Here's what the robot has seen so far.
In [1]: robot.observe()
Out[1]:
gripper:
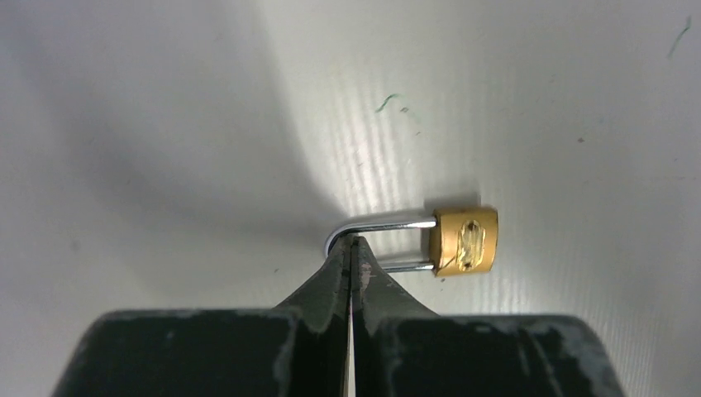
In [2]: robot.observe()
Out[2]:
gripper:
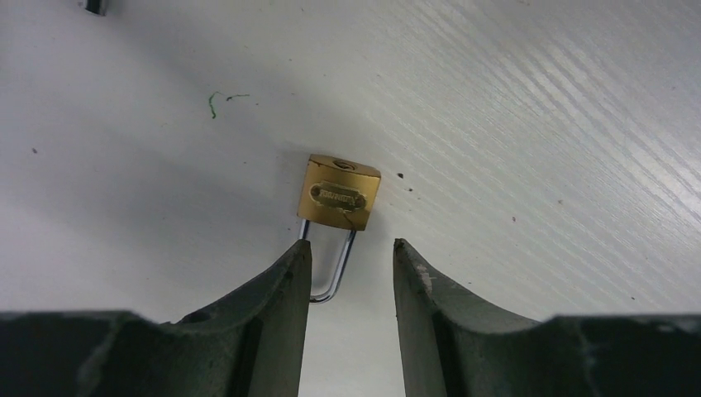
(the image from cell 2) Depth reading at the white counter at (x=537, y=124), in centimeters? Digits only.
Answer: 14.2
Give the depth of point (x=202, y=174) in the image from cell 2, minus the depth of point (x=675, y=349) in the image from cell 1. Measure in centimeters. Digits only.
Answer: -8.1
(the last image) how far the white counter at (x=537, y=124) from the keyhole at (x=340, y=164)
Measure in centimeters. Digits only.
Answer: 8.1
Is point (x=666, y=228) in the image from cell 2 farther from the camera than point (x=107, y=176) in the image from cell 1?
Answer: yes
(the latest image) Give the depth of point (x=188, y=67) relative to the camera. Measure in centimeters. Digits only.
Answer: 13.6
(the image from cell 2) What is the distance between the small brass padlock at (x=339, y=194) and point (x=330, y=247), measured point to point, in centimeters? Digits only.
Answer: 3.4
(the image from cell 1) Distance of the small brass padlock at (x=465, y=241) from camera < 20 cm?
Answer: yes
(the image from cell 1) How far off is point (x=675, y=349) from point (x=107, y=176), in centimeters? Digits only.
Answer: 33.5
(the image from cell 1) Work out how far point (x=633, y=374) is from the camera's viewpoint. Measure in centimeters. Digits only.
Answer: 23.3
